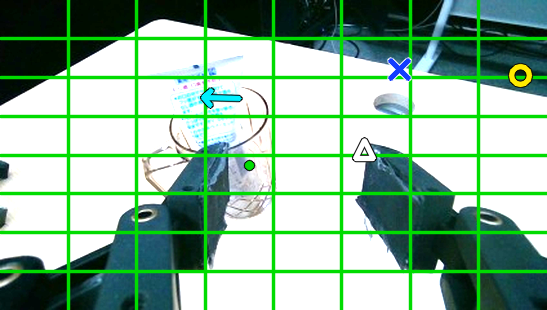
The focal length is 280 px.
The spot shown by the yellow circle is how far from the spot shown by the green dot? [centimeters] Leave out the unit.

173.6

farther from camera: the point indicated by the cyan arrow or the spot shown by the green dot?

spot shown by the green dot

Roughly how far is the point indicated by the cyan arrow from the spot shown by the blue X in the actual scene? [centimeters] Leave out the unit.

32.6

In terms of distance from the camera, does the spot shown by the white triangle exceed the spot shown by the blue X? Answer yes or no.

No

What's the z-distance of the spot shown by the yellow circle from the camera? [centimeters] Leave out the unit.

136.8

